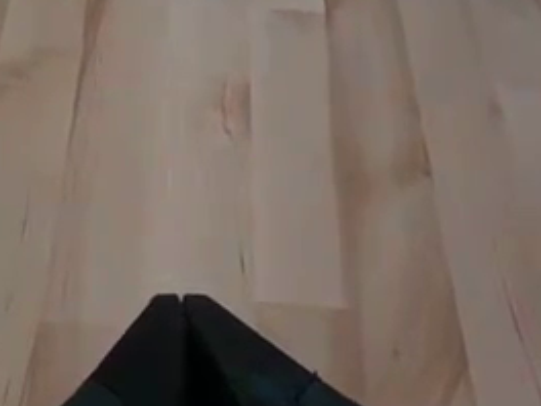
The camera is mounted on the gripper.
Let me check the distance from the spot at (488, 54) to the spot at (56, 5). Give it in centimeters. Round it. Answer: 25 cm
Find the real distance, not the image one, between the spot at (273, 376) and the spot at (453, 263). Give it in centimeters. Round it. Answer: 27 cm
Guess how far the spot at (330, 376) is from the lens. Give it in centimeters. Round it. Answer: 29 cm
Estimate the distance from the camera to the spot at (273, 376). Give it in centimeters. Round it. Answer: 8 cm
